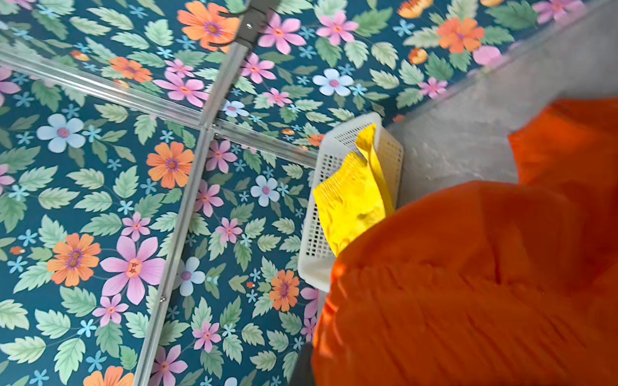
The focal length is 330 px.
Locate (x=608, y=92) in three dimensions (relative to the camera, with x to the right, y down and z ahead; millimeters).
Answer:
(371, -117, 377)

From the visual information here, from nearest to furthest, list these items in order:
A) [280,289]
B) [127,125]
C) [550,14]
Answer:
[550,14] < [127,125] < [280,289]

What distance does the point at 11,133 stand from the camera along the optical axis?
75.7 centimetres

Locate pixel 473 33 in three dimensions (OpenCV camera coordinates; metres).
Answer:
(0.279, -0.254, 0.523)

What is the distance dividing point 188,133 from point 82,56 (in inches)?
11.07

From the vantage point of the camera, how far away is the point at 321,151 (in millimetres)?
865

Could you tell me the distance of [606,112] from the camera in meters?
0.34

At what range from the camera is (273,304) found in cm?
94.4

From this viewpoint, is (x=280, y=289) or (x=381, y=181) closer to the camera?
(x=381, y=181)

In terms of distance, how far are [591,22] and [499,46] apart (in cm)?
14.0

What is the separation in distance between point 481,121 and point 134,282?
2.667 ft

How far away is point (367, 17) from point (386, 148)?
237mm

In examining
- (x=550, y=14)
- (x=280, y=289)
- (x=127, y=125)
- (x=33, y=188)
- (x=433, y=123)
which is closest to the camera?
(x=550, y=14)

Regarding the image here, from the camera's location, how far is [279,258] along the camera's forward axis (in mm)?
980

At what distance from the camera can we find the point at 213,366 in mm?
849

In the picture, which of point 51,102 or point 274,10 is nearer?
point 274,10

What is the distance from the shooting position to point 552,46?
17.79 inches

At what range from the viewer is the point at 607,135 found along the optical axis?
12.30 inches

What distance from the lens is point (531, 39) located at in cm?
50.1

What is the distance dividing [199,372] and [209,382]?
0.112 feet

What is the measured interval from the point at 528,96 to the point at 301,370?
546 mm

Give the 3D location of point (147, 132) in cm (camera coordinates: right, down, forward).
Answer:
(-42.1, -15.5, 88.1)

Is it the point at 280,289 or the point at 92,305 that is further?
the point at 280,289
